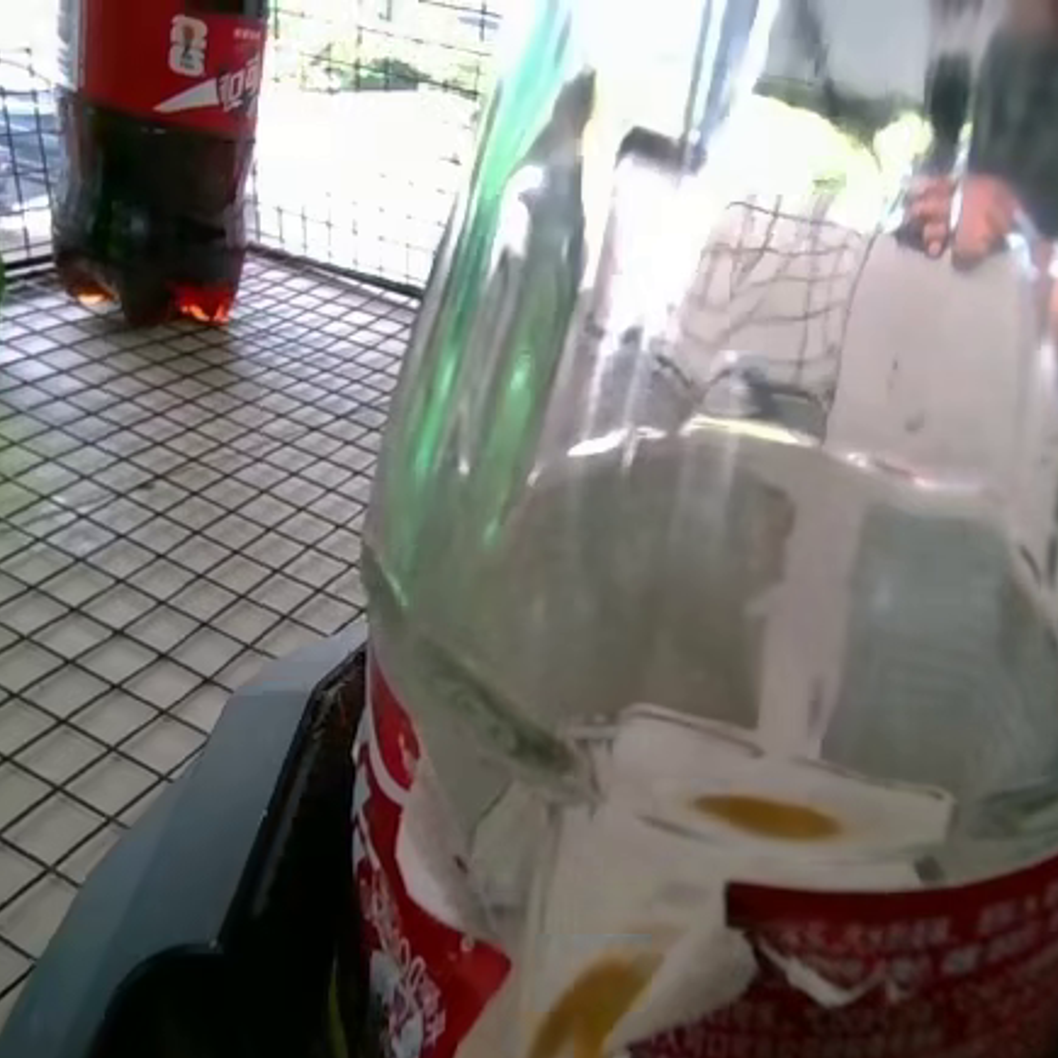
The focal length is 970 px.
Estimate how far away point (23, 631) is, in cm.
20.7
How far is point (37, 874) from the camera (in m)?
0.161
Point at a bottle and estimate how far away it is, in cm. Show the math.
Location: (161, 86)
Opposite edges: (68, 157), (248, 163)
Size in the image = sqrt((248 - 68)^2 + (163 - 157)^2) = 180 px
Actual size ≈ 5.8 cm
Distance from the camera = focal length * actual size / size in the image = 970 * 5.8 / 180 = 31.3 cm
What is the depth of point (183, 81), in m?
0.300
